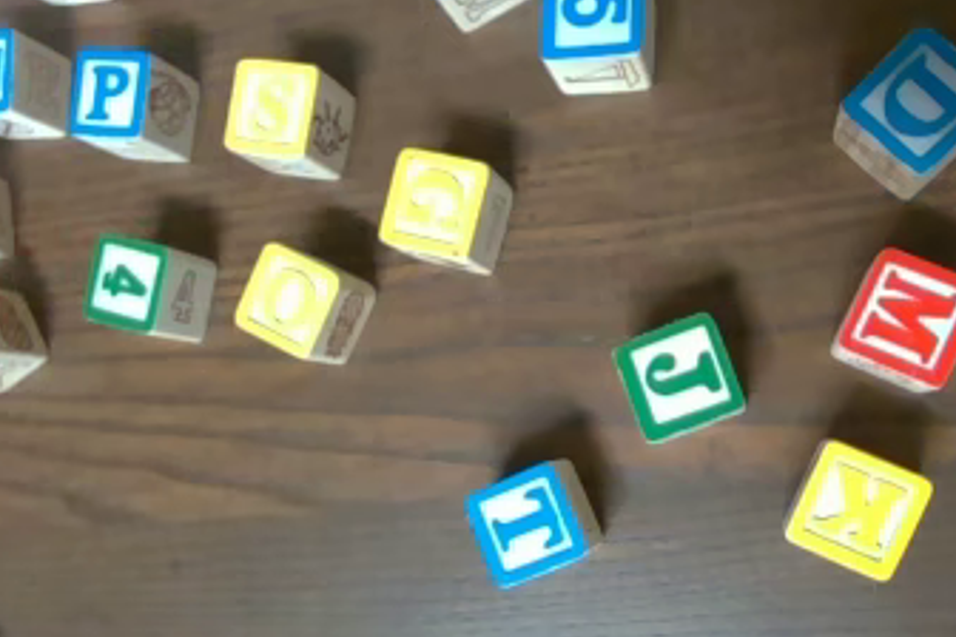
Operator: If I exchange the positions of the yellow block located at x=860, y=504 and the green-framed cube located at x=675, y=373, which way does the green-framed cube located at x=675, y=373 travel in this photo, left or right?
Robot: right
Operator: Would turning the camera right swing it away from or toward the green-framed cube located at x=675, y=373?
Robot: toward
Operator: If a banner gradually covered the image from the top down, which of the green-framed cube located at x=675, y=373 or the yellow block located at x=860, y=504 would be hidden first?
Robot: the green-framed cube
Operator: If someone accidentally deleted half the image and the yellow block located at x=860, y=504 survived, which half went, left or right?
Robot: left
